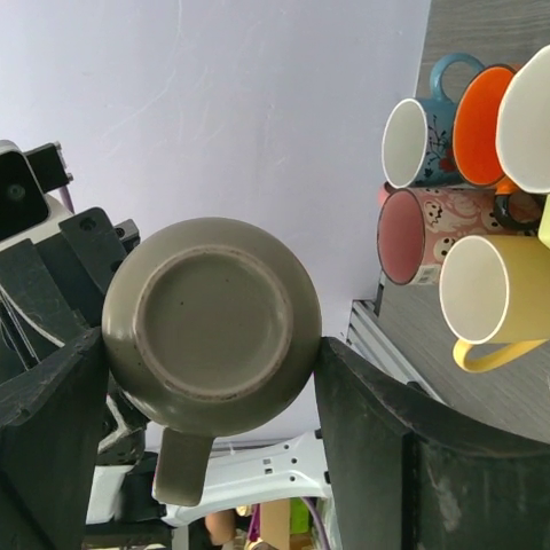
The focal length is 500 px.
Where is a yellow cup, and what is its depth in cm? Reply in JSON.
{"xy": [524, 295], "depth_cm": 33.0}
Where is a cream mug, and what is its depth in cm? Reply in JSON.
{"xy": [210, 320], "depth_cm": 12.9}
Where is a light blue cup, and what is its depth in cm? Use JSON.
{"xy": [416, 142], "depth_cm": 44.6}
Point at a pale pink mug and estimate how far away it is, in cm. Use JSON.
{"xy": [430, 217], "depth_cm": 40.1}
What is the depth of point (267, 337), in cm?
12.8
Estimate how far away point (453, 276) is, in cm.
39.7
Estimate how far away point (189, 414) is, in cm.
12.9
